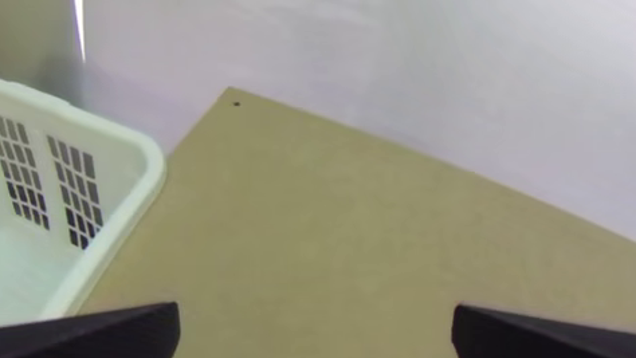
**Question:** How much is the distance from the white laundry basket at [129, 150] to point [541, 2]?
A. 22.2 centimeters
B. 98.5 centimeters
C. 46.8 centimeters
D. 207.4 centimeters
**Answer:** C

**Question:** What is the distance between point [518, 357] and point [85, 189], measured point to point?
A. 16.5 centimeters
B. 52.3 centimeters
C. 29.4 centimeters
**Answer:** B

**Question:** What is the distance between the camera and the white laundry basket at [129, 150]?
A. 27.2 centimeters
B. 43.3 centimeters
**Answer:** B

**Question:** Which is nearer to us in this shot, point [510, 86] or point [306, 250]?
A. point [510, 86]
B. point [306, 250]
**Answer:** B

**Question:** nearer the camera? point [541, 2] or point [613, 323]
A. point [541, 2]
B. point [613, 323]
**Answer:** B

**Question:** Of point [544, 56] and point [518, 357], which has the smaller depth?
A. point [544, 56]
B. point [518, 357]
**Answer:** B

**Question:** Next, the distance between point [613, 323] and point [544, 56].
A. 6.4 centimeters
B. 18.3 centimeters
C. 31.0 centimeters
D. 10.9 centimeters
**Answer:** C

